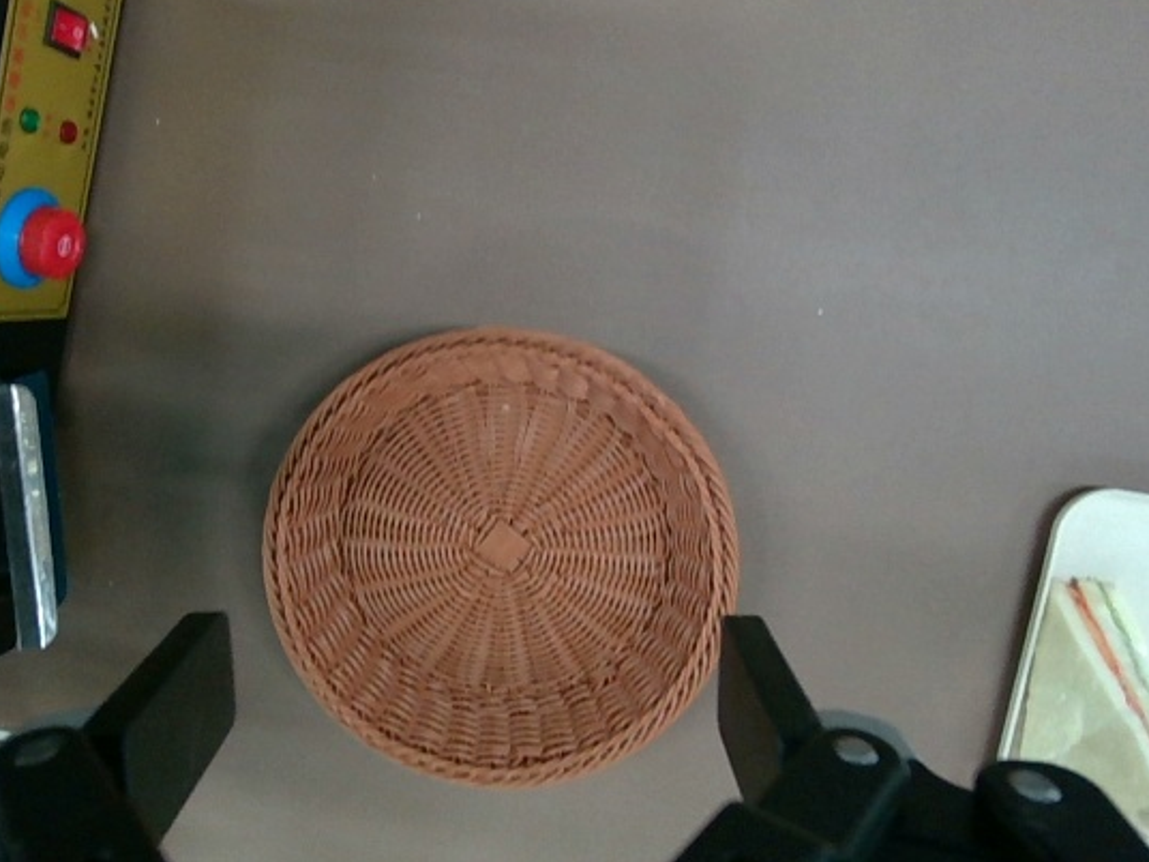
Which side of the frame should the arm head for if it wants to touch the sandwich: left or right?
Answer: Right.
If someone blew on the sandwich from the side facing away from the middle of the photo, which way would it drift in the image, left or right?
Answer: Left.
